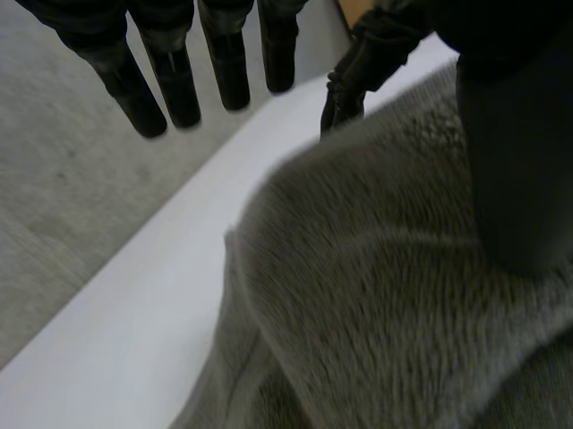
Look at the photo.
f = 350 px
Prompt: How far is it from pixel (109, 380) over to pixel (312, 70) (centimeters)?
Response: 96.0 cm

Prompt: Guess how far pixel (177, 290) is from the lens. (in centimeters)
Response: 39.8 cm

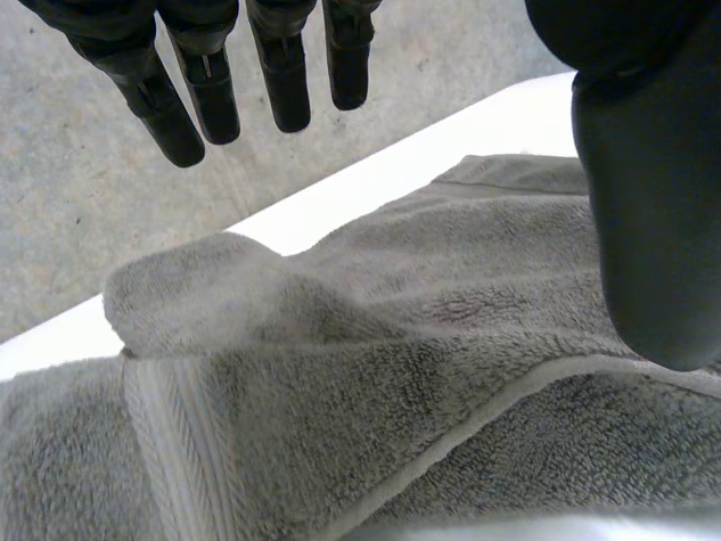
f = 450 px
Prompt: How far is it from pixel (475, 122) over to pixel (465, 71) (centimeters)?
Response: 19.7 cm

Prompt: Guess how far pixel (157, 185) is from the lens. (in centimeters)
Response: 63.5 cm

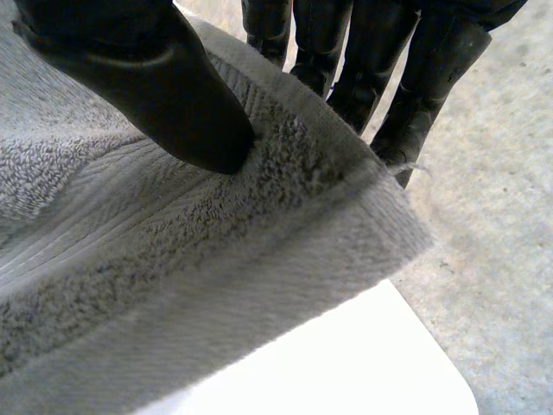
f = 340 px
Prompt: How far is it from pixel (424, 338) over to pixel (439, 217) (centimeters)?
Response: 23.0 cm

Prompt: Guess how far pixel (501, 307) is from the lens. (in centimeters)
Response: 57.5 cm

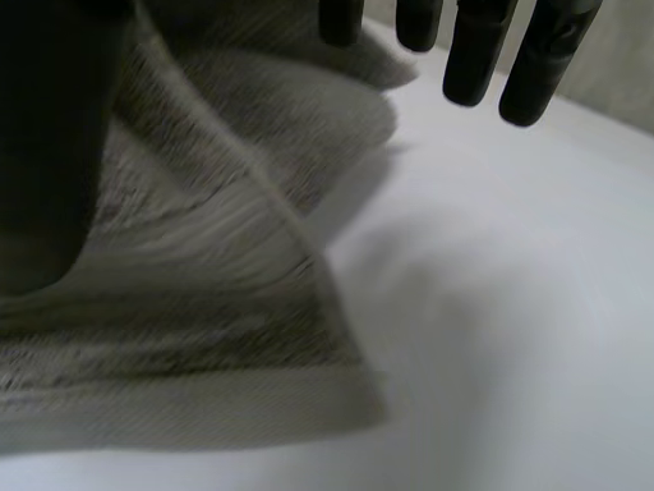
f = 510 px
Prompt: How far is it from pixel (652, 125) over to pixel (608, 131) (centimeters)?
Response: 6.4 cm

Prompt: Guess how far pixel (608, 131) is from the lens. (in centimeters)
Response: 51.5 cm

